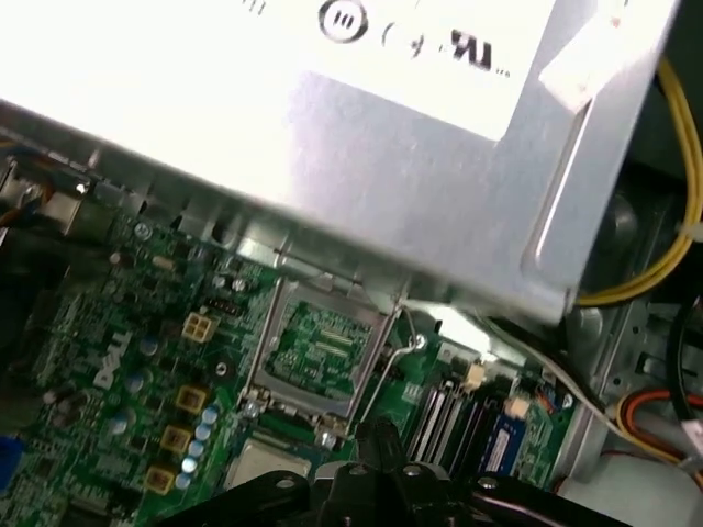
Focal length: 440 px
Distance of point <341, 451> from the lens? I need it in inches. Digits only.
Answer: 7.5
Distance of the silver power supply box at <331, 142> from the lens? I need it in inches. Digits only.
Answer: 2.2
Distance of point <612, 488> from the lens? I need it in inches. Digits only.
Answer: 8.2
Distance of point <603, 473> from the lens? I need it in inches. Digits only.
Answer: 8.2
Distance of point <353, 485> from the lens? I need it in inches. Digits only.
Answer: 3.8
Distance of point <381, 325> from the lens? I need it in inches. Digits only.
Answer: 7.6
